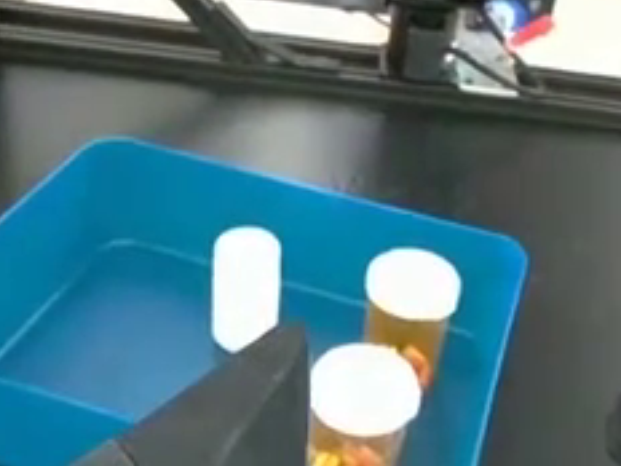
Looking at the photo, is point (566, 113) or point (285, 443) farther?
point (566, 113)

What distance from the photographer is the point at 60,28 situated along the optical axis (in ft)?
2.44

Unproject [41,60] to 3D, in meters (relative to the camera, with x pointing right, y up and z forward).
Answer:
(-0.209, 0.137, 0.718)

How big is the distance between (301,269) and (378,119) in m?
0.22

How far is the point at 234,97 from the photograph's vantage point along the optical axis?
694mm

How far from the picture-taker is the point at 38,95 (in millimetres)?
677

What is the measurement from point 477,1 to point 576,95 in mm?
122

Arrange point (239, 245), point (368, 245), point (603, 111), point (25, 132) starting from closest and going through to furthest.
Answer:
point (239, 245) < point (368, 245) < point (25, 132) < point (603, 111)

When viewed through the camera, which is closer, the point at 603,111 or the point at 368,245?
the point at 368,245

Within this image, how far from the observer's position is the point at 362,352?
1.232 feet

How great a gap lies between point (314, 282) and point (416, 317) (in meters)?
0.11

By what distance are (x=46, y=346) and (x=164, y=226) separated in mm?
98

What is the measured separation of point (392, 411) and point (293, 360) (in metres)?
0.27

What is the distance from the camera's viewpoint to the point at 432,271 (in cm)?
42.4

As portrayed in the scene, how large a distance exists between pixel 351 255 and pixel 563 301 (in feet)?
0.45

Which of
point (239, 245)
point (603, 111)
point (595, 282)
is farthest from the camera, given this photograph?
point (603, 111)

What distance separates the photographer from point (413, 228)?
1.533 feet

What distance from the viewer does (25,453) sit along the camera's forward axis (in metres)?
0.39

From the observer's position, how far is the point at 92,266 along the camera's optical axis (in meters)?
0.52

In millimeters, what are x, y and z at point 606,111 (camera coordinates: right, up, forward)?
(246, 101, 693)

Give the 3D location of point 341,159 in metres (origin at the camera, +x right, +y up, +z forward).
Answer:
(0.024, 0.054, 0.632)

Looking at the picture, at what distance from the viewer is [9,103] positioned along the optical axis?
2.173 ft

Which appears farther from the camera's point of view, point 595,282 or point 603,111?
point 603,111
